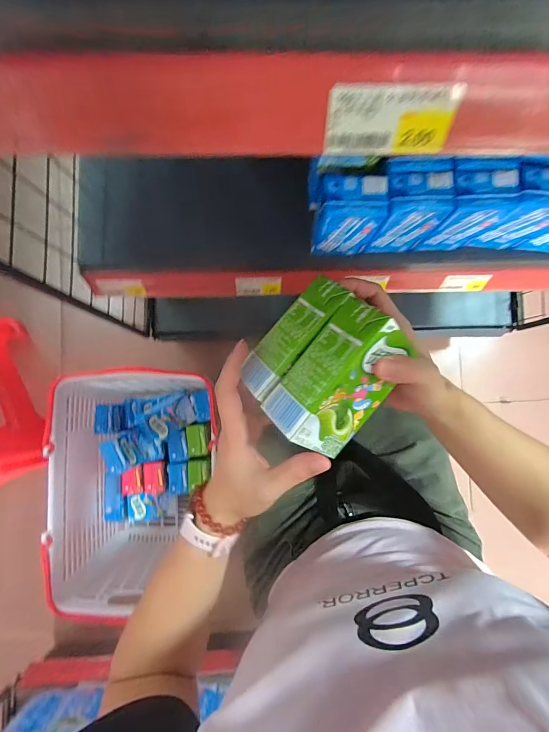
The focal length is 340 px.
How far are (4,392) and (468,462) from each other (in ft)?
2.728

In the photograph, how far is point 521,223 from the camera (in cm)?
38.6

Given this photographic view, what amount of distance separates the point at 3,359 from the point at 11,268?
0.495 m

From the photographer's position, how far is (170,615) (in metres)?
0.312

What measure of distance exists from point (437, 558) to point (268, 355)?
278mm

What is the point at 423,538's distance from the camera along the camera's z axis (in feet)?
1.238

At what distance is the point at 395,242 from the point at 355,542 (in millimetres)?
352

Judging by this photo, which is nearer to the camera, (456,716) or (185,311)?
(456,716)

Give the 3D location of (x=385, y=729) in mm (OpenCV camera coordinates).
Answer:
(55, 182, 172)

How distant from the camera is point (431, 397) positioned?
0.932ft

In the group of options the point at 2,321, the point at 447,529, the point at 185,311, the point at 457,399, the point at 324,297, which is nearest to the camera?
the point at 324,297

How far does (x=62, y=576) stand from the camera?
0.638m

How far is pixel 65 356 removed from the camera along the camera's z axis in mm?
871

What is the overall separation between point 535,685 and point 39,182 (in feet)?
1.873

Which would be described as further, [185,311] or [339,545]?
[185,311]

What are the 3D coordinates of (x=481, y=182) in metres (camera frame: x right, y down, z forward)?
(0.206, -0.183, 0.343)

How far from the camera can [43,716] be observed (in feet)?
2.058

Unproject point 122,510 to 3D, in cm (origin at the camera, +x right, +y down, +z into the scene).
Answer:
(-34.0, 32.3, 77.1)

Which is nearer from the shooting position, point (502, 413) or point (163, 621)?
point (163, 621)

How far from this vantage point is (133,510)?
0.769m

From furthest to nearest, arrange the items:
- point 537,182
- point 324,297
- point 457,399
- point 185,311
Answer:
point 185,311 > point 537,182 > point 457,399 > point 324,297

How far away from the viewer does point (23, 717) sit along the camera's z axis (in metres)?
0.628

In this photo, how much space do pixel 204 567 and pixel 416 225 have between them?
0.418 m
